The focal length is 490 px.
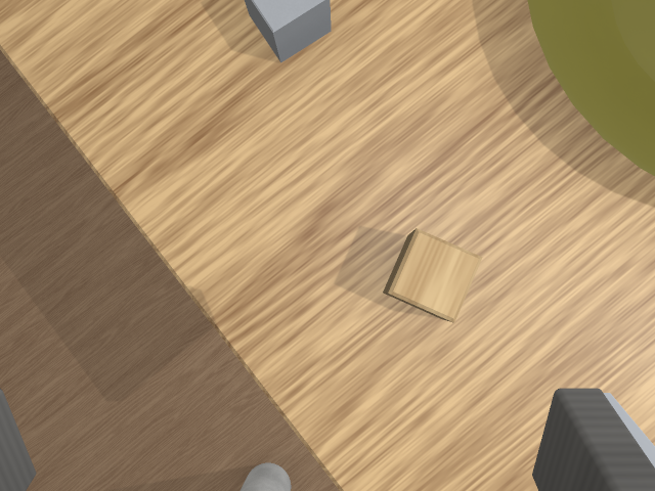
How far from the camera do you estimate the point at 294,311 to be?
0.213 m

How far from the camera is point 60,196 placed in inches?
39.83

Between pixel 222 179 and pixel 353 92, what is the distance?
71 mm

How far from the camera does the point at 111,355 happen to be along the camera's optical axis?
97.9 cm

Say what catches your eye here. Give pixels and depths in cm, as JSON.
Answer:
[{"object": "cube", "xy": [432, 275], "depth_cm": 18.5}]

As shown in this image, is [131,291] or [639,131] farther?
[131,291]

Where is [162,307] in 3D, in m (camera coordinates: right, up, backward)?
(-0.335, -0.126, -0.985)

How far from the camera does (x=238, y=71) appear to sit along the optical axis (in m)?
0.224

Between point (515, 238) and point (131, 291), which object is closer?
point (515, 238)

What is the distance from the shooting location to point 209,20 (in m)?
0.226

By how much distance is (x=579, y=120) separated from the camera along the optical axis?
217mm

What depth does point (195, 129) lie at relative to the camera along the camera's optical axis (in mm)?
222

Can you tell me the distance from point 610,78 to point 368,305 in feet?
0.464

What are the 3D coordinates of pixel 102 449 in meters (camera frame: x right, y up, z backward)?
(-0.445, -0.405, -0.963)

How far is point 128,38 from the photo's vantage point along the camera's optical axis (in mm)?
226

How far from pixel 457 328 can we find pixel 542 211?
0.210 ft

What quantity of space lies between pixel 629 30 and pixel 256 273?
0.650ft

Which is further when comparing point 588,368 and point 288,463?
point 288,463
